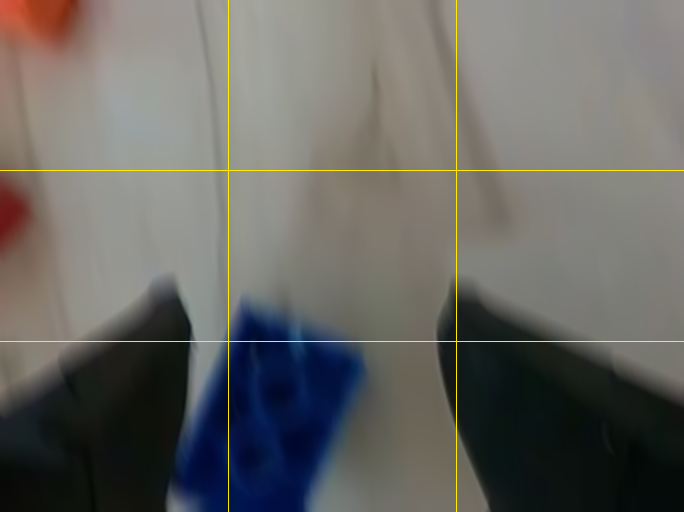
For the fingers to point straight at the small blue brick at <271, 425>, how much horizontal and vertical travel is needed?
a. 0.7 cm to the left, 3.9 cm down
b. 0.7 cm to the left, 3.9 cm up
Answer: a. 0.7 cm to the left, 3.9 cm down
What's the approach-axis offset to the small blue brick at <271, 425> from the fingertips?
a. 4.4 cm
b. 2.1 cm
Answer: b. 2.1 cm
